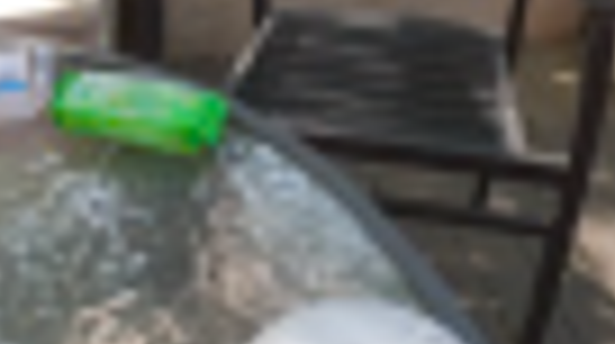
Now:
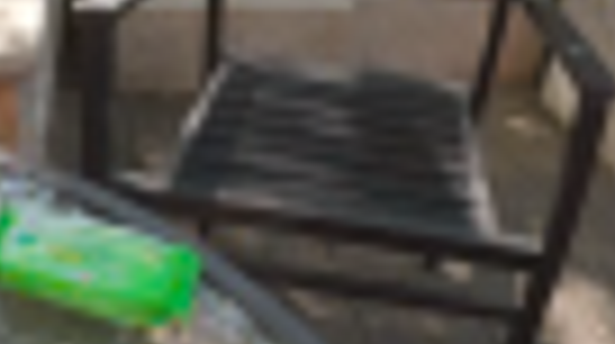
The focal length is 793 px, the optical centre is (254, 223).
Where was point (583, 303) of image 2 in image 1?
out of view
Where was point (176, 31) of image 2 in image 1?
out of view
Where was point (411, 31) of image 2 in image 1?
out of view
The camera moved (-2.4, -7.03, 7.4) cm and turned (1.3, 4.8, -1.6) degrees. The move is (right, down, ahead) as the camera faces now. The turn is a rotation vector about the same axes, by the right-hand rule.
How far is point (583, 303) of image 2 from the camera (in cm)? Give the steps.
In image 1: out of view, so can't triangulate
Depth ~ 153.2 cm
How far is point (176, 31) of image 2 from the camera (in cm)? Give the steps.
In image 1: out of view, so can't triangulate
Depth ~ 202.1 cm
